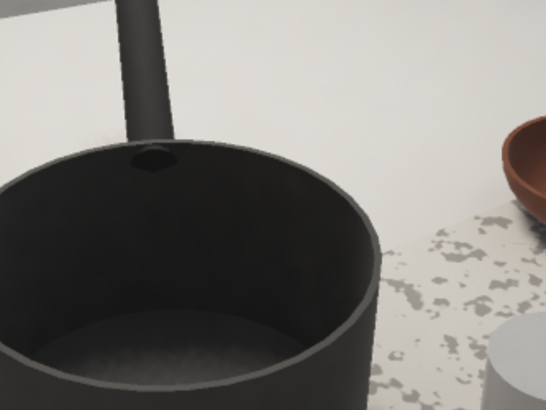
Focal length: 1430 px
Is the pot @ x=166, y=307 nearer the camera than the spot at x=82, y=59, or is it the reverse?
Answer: the pot @ x=166, y=307
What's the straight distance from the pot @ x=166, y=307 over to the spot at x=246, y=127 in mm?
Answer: 185 mm
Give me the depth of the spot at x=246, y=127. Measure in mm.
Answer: 836 mm
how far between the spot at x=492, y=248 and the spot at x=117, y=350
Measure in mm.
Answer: 205 mm
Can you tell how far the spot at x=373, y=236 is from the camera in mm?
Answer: 575 mm
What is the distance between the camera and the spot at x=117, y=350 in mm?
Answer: 656 mm
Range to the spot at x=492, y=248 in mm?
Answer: 736 mm
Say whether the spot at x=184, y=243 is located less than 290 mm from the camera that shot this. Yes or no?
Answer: no
